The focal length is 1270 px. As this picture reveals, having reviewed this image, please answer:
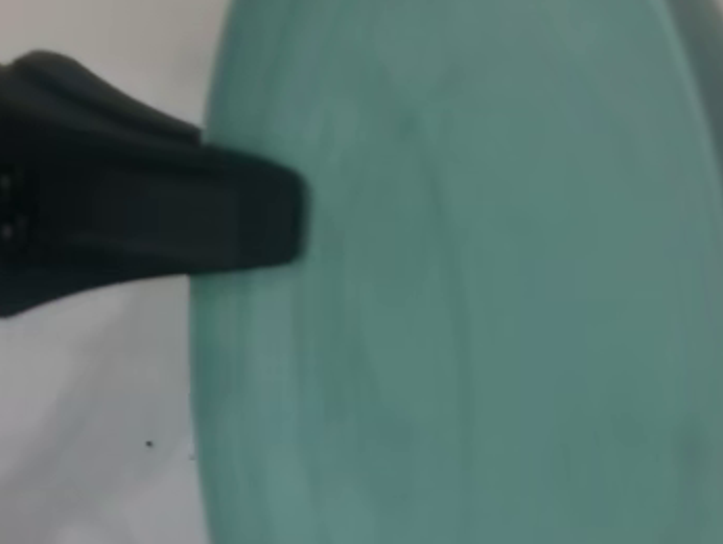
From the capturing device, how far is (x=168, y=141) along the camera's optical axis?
30.9cm

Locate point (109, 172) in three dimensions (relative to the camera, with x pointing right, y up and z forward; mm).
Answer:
(-59, 23, 302)

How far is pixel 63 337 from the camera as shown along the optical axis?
1.829ft

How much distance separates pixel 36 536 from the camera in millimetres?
520

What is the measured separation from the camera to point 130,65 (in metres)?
0.576

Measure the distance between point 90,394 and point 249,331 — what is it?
0.222 meters

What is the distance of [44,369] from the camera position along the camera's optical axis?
22.02 inches

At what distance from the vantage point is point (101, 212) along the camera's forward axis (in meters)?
0.306

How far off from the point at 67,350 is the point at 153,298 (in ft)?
0.182

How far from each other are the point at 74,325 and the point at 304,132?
284 millimetres

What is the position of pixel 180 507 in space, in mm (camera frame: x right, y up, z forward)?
(-67, -88, 469)

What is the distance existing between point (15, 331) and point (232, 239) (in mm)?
307

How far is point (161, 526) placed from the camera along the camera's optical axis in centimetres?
47.2

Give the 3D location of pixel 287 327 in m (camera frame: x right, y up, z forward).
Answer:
(-0.019, -0.014, 0.317)

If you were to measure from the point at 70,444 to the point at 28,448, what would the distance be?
0.030 m

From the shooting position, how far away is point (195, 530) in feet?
1.503

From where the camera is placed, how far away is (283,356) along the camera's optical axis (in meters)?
0.318
